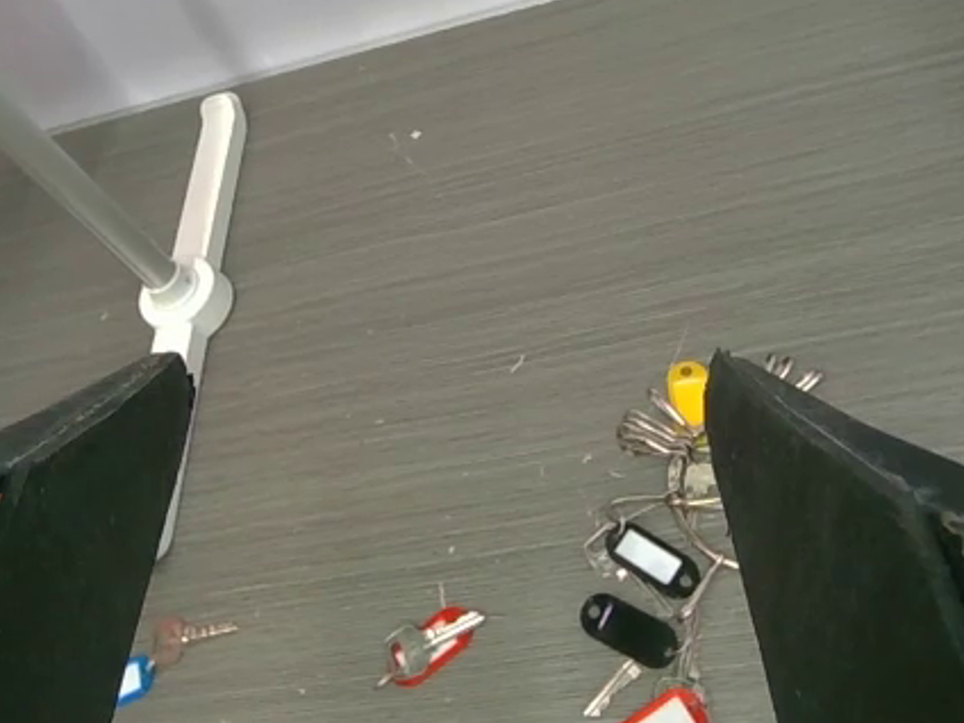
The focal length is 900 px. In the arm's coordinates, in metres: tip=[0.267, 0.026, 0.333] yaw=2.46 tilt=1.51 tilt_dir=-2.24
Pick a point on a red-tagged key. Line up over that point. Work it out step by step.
Red-tagged key: pixel (674, 721)
Spot straight below the gripper: (664, 711)
Error right in the image ≈ 0.003 m
Error up in the image ≈ -0.004 m
Image right, in the arm's axes = (cos(yaw), sin(yaw)) = (cos(2.46), sin(2.46)) = (-0.777, 0.630)
Image up, in the arm's axes = (-sin(yaw), cos(yaw)) = (-0.630, -0.777)
Move = error right × image right + error up × image up = 0.003 × (-0.777, 0.630) + (-0.004) × (-0.630, -0.777) = (0.000, 0.005) m
Target = tip + move = (0.267, 0.026) + (0.000, 0.005) = (0.267, 0.031) m
Distance to move = √(0.000² + 0.005²) = 0.005 m
Lined up to begin with (within 0.02 m)? 0.005 < 0.02, so yes
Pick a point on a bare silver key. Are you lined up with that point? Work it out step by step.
Bare silver key: pixel (628, 671)
Spot straight below the gripper: (664, 711)
Error right in the image ≈ -0.015 m
Error up in the image ≈ 0.019 m
Image right, in the arm's axes = (cos(yaw), sin(yaw)) = (cos(2.46), sin(2.46)) = (-0.777, 0.630)
Image up, in the arm's axes = (-sin(yaw), cos(yaw)) = (-0.630, -0.777)
Move = error right × image right + error up × image up = -0.015 × (-0.777, 0.630) + 0.019 × (-0.630, -0.777) = (0.000, -0.024) m
Target = tip + move = (0.267, 0.026) + (0.000, -0.024) = (0.267, 0.002) m
Distance to move = √(0.000² + (-0.024)²) = 0.024 m
Lined up (within 0.02 m)? 0.024 ≥ 0.02, so no
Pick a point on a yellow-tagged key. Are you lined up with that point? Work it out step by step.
Yellow-tagged key: pixel (687, 376)
Spot straight below the gripper: (664, 711)
Error right in the image ≈ 0.035 m
Error up in the image ≈ 0.163 m
Image right, in the arm's axes = (cos(yaw), sin(yaw)) = (cos(2.46), sin(2.46)) = (-0.777, 0.630)
Image up, in the arm's axes = (-sin(yaw), cos(yaw)) = (-0.630, -0.777)
Move = error right × image right + error up × image up = 0.035 × (-0.777, 0.630) + 0.163 × (-0.630, -0.777) = (-0.130, -0.105) m
Target = tip + move = (0.267, 0.026) + (-0.130, -0.105) = (0.137, -0.079) m
Distance to move = √((-0.130)² + (-0.105)²) = 0.167 m
Lined up (within 0.02 m)? 0.167 ≥ 0.02, so no
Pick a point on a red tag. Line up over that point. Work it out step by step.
Red tag: pixel (451, 615)
Spot straight below the gripper: (664, 711)
Error right in the image ≈ -0.101 m
Error up in the image ≈ 0.051 m
Image right, in the arm's axes = (cos(yaw), sin(yaw)) = (cos(2.46), sin(2.46)) = (-0.777, 0.630)
Image up, in the arm's axes = (-sin(yaw), cos(yaw)) = (-0.630, -0.777)
Move = error right × image right + error up × image up = -0.101 × (-0.777, 0.630) + 0.051 × (-0.630, -0.777) = (0.046, -0.103) m
Target = tip + move = (0.267, 0.026) + (0.046, -0.103) = (0.313, -0.077) m
Distance to move = √(0.046² + (-0.103)²) = 0.113 m
Lined up to begin with (within 0.02 m)? 0.113 ≥ 0.02, so no
